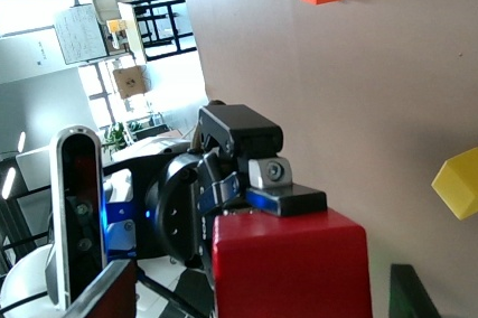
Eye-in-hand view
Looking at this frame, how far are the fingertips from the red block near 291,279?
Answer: 18 mm
